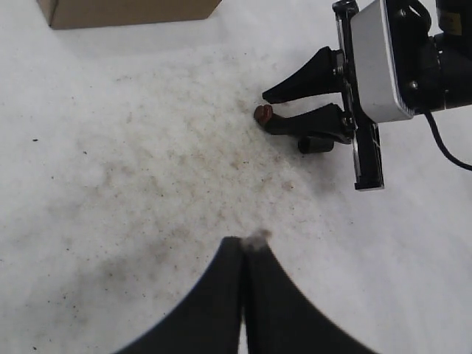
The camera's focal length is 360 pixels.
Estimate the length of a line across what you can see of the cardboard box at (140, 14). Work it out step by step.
Actual size ≈ 14.8 cm
Endpoints: (44, 14), (210, 14)
Size in the image = 210 - 44 = 166 px
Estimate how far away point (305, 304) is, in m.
0.08
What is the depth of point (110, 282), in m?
0.22
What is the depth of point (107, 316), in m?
0.21
